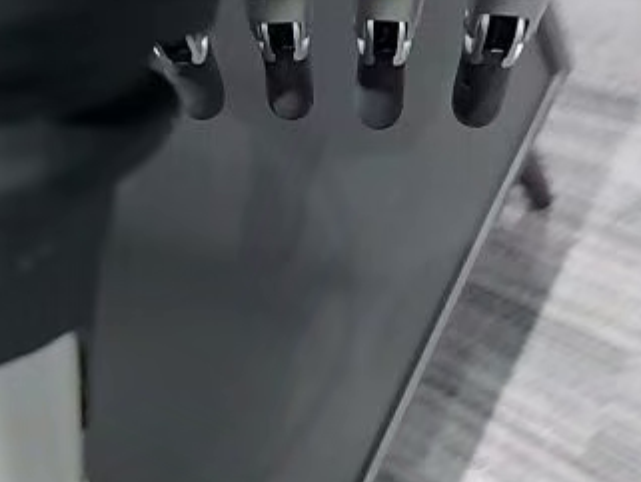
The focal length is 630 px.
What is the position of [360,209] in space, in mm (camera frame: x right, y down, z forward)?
(18, -15, 287)

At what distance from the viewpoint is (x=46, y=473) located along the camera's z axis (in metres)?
0.072

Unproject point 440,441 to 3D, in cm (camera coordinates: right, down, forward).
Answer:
(12.0, 20.0, 62.3)

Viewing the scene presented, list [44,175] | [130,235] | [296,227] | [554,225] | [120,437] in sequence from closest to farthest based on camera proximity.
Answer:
1. [44,175]
2. [130,235]
3. [120,437]
4. [296,227]
5. [554,225]

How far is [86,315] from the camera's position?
0.070 meters

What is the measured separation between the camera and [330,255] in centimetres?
28.1

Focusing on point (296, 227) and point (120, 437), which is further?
point (296, 227)

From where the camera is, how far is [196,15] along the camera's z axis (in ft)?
0.220

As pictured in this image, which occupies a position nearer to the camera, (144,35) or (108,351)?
(144,35)

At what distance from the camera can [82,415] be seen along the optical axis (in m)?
0.077

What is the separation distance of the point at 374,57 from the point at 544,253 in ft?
1.648

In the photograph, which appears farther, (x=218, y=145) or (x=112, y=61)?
(x=218, y=145)

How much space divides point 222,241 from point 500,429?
465 mm

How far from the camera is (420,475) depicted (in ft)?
2.044

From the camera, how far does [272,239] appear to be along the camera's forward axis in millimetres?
243

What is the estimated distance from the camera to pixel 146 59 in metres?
0.063

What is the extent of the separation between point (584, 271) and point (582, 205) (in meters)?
0.066

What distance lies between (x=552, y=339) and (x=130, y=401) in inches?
18.80

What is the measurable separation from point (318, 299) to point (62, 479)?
21.6cm

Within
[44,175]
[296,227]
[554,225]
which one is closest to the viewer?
[44,175]

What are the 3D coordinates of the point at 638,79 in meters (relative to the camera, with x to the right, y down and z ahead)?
(0.310, -0.158, 0.618)

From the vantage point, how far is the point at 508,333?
0.618 meters

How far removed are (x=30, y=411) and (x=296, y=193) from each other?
7.21 inches
